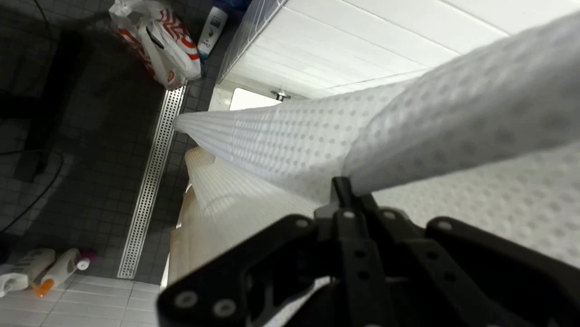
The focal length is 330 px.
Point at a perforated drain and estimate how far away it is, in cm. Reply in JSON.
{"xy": [174, 96], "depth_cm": 138.0}
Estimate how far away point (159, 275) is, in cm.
148.7
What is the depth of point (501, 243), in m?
0.11
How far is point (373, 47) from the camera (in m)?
0.45
